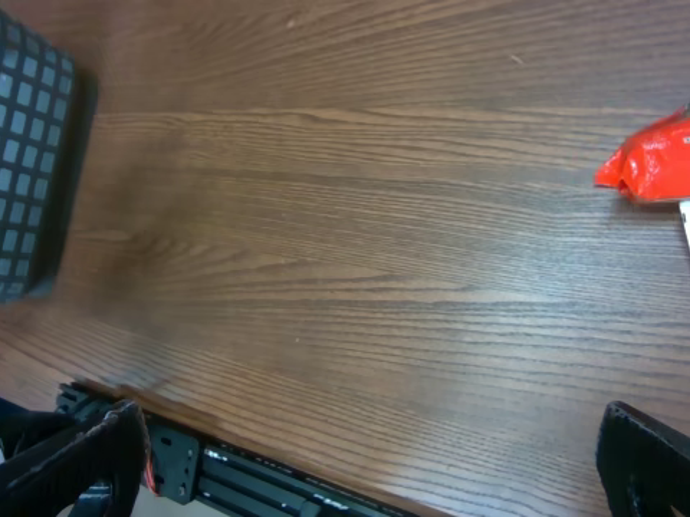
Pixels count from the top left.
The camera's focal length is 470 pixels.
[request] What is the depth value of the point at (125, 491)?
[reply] Estimated at 9.0 centimetres.
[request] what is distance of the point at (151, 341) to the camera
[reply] I'd say 57.5 centimetres.
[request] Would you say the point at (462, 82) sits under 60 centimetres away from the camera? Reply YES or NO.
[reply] YES
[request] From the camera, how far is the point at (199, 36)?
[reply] It's 60.3 centimetres away.
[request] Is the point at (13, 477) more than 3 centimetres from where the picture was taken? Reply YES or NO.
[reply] YES
